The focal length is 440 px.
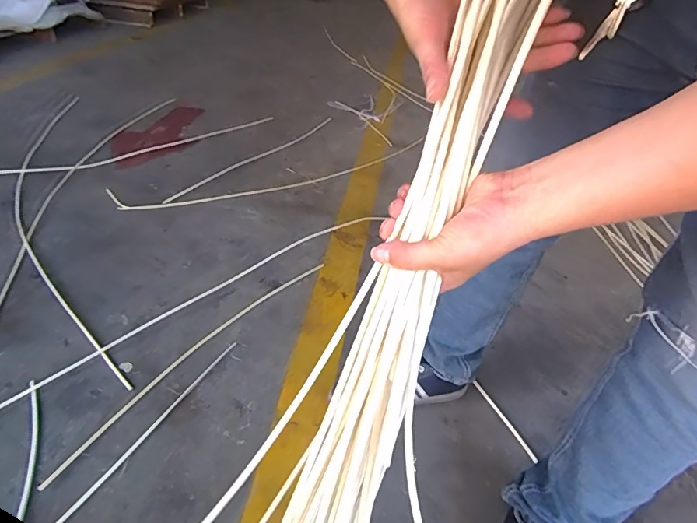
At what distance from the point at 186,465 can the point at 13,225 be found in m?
0.89

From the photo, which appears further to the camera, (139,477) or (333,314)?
(333,314)

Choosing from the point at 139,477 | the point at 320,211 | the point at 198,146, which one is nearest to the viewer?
the point at 139,477

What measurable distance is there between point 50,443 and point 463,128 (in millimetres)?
796

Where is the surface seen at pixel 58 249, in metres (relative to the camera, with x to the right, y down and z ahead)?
(-0.741, -0.031, 1.111)

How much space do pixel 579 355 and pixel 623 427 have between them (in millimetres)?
518

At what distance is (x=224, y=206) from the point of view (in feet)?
4.44

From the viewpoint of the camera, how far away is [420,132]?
1899 millimetres

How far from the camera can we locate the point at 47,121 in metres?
1.71

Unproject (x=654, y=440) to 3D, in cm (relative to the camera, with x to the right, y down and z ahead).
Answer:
(33.9, 19.7, 48.3)

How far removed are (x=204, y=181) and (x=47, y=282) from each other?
1.879ft

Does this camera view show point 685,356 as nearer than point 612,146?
No

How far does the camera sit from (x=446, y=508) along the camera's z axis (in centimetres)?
71.5

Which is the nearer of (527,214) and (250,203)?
(527,214)

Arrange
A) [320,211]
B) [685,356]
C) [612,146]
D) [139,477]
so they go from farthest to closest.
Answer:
1. [320,211]
2. [139,477]
3. [685,356]
4. [612,146]

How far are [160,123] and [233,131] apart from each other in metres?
0.31

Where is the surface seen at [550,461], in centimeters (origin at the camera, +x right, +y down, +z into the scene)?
(27.2, 26.9, 58.8)

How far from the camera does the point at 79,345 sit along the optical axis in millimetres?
867

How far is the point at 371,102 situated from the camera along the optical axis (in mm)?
2240

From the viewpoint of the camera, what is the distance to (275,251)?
45.77 inches

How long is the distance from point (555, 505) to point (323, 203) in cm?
105.6

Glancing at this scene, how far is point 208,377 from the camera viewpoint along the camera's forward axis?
0.84m

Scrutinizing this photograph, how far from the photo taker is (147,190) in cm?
136.6
